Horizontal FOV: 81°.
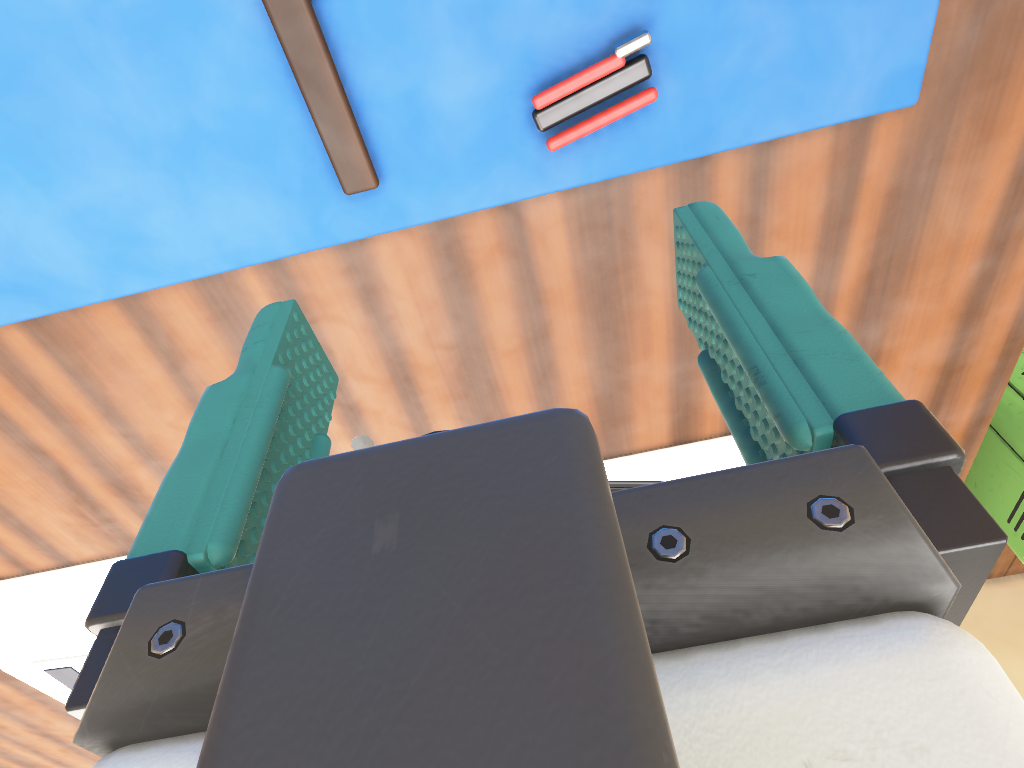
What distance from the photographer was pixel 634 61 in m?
0.293

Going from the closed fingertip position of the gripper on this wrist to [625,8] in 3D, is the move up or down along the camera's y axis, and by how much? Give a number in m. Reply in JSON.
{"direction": "up", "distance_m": 0.154}

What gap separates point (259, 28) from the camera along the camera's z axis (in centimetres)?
27.8

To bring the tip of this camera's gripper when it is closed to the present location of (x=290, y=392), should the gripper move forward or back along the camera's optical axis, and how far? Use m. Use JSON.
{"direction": "back", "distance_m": 0.020}

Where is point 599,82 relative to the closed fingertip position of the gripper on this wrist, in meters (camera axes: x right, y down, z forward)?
(0.048, -0.126, 0.141)

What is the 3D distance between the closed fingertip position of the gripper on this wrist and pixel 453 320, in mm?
249

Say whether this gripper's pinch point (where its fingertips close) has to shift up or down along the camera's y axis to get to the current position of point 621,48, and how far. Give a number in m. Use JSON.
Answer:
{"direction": "up", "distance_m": 0.136}

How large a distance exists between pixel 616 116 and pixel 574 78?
0.028 meters

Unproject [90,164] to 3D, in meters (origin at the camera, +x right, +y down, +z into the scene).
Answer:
(-0.218, -0.113, 0.312)

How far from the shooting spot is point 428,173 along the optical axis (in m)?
0.328

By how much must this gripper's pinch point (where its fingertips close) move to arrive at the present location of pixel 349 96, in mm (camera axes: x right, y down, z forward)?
(-75, -121, 143)

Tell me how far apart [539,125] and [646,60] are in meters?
0.059

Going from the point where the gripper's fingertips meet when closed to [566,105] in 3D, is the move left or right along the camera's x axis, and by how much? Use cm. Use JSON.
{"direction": "right", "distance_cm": 3.2}

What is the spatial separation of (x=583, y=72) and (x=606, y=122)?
26mm

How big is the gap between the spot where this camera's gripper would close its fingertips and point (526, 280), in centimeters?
23.4

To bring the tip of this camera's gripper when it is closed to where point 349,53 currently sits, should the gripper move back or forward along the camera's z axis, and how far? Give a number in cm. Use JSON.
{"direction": "forward", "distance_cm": 13.1}

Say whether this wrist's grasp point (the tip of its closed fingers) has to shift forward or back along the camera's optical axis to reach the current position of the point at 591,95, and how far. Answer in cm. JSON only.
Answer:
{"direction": "forward", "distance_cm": 14.4}

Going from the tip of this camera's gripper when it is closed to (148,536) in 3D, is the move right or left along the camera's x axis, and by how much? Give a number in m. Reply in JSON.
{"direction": "left", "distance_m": 0.055}

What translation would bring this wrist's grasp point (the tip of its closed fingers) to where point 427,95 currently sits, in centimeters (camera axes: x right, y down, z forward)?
(-3.7, -12.2, 14.5)

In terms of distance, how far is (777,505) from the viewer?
0.068 metres
